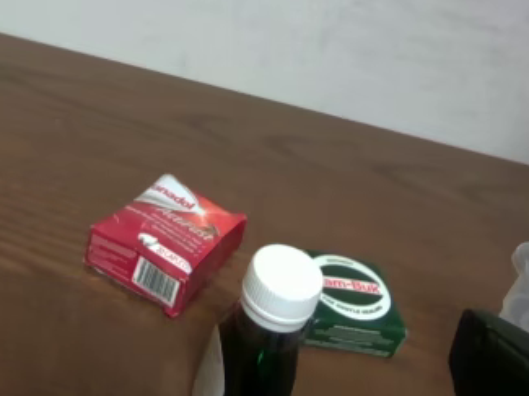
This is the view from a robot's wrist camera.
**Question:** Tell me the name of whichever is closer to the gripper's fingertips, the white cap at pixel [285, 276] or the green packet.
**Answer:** The white cap

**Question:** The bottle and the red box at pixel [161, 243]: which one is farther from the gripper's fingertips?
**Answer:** The red box

